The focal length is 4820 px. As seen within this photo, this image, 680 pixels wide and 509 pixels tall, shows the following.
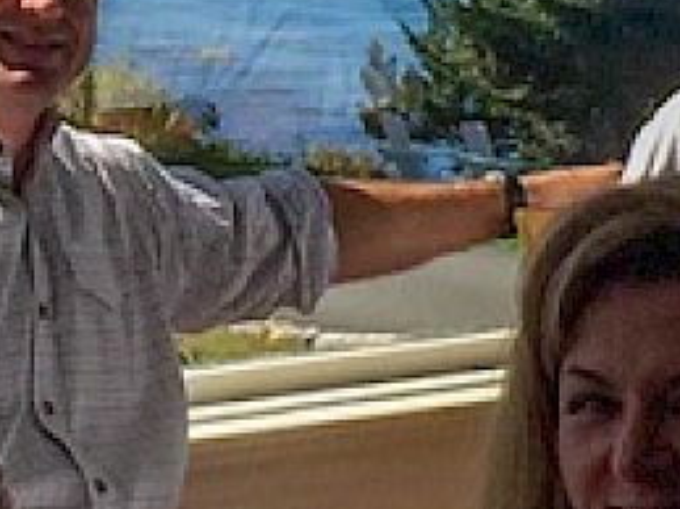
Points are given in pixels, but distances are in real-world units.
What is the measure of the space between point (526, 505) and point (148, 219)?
2.06 meters

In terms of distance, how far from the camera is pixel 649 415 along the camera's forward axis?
2.23m

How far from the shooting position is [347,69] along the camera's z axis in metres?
5.11

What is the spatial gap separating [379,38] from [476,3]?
0.43ft

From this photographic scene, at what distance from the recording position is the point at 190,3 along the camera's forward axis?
16.3ft

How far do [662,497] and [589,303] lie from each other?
0.33 ft

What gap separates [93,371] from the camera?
4225 millimetres

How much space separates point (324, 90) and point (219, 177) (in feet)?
0.61

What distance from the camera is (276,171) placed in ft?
16.2

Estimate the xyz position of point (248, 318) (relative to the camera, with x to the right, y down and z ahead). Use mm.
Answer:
(-87, 61, 4593)

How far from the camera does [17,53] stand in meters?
4.07

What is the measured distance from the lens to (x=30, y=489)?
4.16 m

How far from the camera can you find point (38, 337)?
13.7ft

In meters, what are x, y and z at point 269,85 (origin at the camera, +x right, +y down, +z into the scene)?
(-0.07, -0.18, 5.03)

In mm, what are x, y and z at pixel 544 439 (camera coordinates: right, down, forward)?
(99, 89, 2318)

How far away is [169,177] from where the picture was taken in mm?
4484
